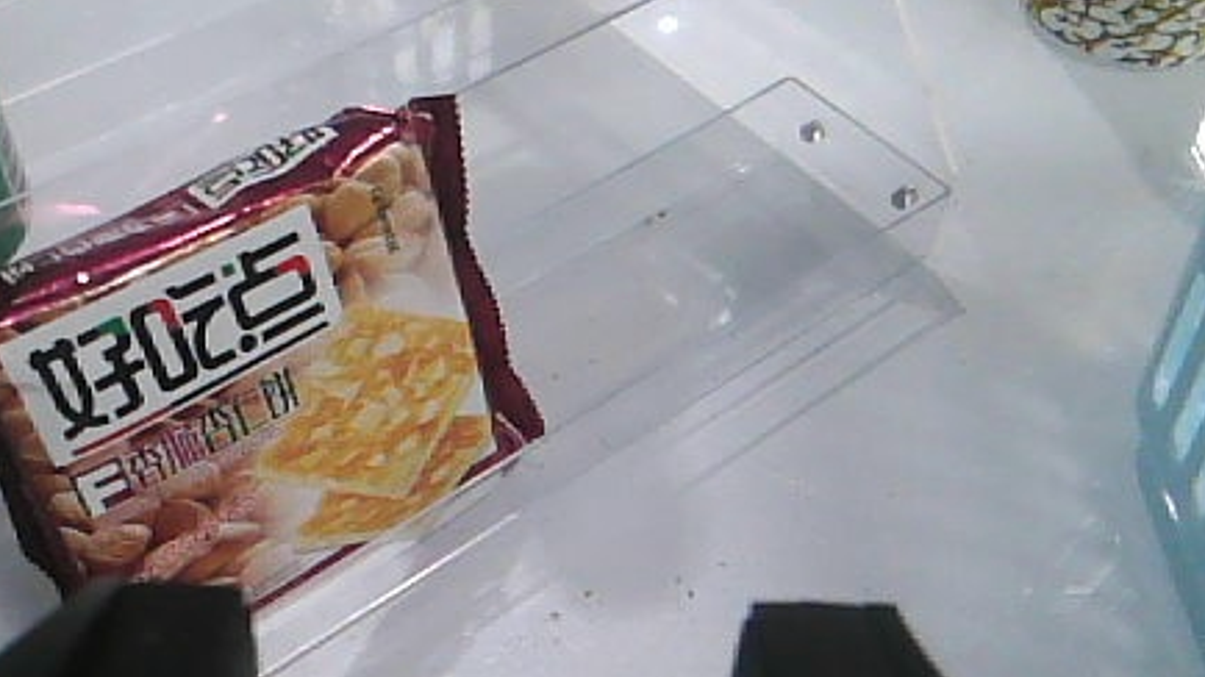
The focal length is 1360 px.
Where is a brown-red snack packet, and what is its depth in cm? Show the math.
Pixel: (237, 378)
Opposite edges: (4, 496), (478, 270)
Span in pixels = √((478 − 4)² + (496 − 270)²) = 525 px
Actual span ≈ 13.6 cm
Distance from the camera = focal length × actual span ÷ span in pixels = 1360 × 13.6 ÷ 525 = 35.2 cm
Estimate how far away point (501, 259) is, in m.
0.491
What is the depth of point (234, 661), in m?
0.105
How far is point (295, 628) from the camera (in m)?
0.393
